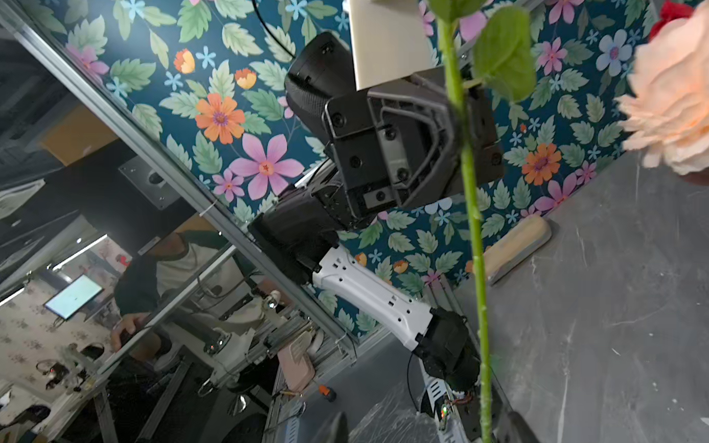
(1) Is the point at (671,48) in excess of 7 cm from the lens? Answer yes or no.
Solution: Yes.
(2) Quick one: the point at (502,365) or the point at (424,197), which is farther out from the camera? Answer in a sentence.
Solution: Seen from the camera, of the point at (424,197) and the point at (502,365) the further one is the point at (502,365).
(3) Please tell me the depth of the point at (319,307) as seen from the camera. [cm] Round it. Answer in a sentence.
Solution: The photo places the point at (319,307) at a depth of 87 cm.
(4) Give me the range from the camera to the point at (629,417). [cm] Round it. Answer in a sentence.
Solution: Looking through the camera, the point at (629,417) is about 37 cm away.
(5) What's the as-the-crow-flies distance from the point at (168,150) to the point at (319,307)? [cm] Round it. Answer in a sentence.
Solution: The 3D distance between the point at (168,150) and the point at (319,307) comes to 45 cm.
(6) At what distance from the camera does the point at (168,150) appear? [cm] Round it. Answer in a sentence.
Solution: The camera sees the point at (168,150) at a depth of 77 cm.
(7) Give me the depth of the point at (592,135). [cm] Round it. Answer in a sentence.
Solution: From where the picture was taken, the point at (592,135) is about 75 cm away.
